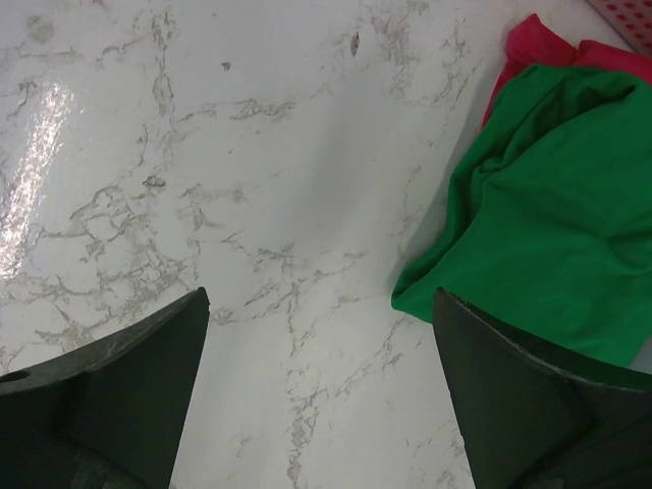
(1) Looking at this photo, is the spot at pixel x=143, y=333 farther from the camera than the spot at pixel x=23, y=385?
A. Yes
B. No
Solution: A
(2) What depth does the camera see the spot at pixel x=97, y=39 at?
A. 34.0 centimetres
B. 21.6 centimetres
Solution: B
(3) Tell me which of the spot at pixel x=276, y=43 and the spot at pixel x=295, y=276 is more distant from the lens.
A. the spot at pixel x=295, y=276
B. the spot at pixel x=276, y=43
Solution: A
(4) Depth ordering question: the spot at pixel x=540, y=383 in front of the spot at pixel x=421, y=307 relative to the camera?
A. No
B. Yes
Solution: B
